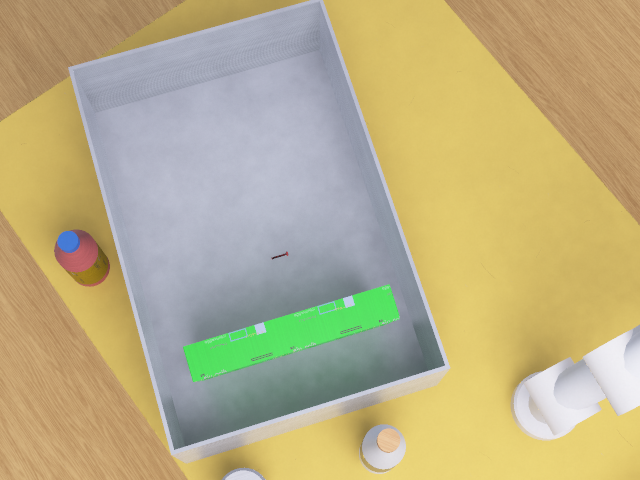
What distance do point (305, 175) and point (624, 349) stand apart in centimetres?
62.6

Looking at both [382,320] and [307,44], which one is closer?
[382,320]

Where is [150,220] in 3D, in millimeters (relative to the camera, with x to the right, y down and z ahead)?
(-273, -31, 1673)

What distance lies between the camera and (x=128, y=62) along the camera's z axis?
1.595m

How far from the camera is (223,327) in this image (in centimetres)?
162.5

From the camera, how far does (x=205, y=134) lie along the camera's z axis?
1714 mm

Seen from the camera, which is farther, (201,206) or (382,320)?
(201,206)

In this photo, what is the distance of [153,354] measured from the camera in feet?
4.950

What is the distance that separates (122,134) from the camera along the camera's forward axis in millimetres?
1713

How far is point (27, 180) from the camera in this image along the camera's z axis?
1.694 meters

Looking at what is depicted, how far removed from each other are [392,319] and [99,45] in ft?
5.195

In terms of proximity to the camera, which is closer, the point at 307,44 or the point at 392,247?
the point at 392,247

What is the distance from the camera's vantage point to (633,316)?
163.5 centimetres

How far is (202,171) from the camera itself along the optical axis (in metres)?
1.696

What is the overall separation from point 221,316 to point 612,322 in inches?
24.17

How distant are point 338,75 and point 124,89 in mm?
348

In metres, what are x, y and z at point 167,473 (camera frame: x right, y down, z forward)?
(-0.354, 0.543, 2.416)
